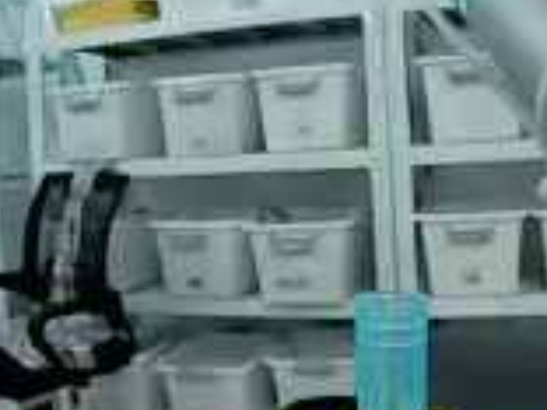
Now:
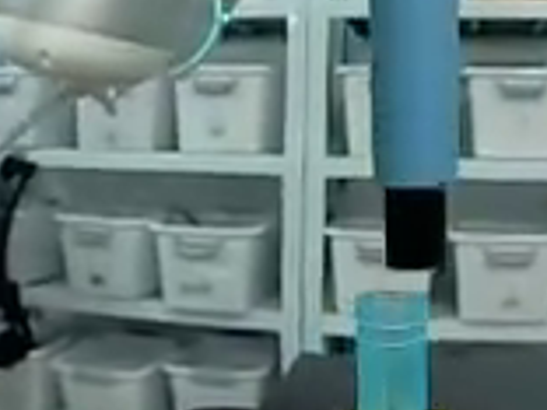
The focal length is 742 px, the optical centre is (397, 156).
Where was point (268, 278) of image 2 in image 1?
[362, 268]
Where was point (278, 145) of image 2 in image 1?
[363, 138]
